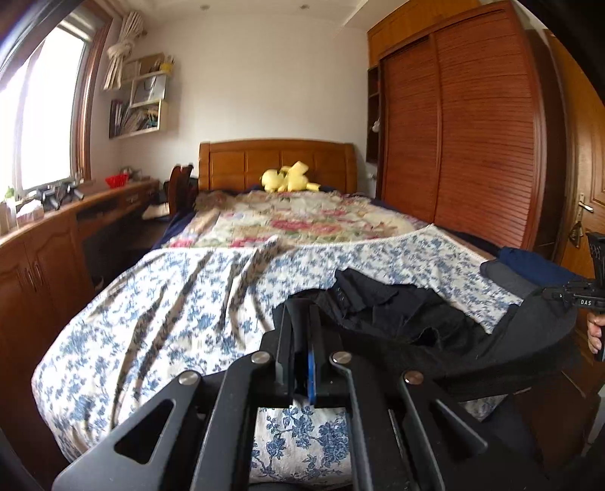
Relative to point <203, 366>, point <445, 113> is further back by 66.3 cm.
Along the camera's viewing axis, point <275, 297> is 58.9 cm out.
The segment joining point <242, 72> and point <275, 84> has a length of 34.1 cm.
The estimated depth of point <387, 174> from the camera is 180.5 cm.
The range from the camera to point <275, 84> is 175.7 cm.
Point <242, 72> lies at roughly 164.8 cm from the camera.
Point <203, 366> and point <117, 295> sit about 40.8 cm from each other.
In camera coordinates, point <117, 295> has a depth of 51.4 cm.
